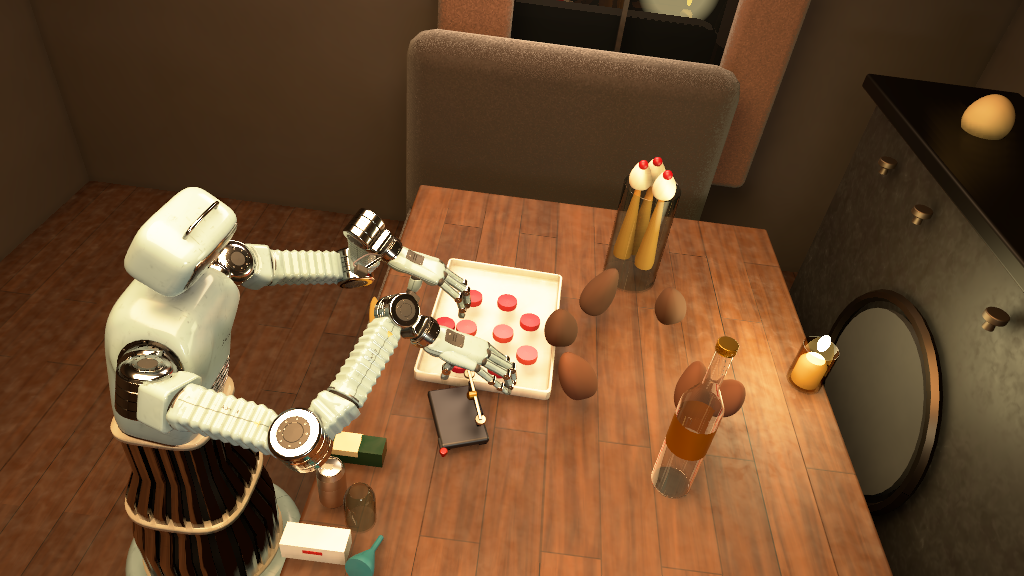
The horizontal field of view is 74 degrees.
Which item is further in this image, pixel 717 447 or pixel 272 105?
pixel 272 105

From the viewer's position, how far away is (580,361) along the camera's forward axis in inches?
65.27

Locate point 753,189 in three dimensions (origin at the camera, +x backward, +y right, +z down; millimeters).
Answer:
(-3337, 1178, -480)

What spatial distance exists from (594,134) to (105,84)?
235.9 cm

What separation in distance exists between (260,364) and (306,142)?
1197mm

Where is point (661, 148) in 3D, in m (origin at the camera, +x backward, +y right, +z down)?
(-2.739, 0.599, -0.558)

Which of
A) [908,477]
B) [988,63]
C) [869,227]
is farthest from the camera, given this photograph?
[988,63]

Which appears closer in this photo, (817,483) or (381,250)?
(381,250)

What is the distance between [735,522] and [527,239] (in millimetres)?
1137

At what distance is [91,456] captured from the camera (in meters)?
2.357

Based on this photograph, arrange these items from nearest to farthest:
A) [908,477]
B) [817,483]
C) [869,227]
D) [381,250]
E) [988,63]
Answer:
[381,250] → [817,483] → [908,477] → [869,227] → [988,63]

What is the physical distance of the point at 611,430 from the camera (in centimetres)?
172.7

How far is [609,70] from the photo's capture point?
258.7cm

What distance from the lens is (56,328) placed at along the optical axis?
2.794 meters

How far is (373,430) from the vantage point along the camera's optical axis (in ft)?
5.423

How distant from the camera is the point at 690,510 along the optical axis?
1.570 metres

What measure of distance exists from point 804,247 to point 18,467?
11.447ft

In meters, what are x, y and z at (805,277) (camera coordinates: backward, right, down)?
(-2.682, 1.151, -0.041)

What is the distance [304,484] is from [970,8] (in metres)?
3.148

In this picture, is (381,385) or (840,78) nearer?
(381,385)

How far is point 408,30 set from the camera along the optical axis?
298.4 cm

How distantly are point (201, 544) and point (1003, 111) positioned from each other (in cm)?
242.7

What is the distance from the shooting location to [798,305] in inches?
106.83
